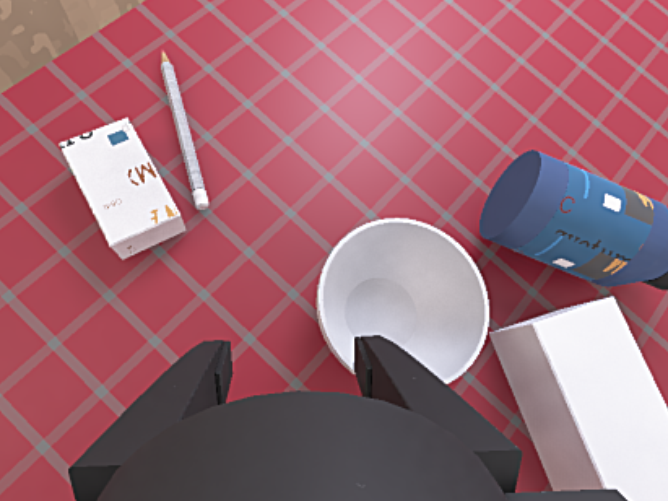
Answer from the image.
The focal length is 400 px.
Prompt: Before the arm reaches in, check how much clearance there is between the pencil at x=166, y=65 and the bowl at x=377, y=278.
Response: about 75 mm

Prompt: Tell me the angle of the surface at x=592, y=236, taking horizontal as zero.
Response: about 44 degrees

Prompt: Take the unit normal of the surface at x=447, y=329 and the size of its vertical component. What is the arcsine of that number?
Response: about 35 degrees

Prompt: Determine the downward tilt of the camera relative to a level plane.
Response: about 67 degrees

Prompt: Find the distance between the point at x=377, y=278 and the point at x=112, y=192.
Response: about 143 mm

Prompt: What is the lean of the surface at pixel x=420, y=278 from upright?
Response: about 46 degrees

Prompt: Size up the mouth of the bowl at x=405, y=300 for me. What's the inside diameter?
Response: about 77 mm

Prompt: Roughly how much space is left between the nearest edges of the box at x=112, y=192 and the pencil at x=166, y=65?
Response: about 10 mm

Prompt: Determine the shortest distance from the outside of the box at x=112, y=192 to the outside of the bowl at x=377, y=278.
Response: about 75 mm

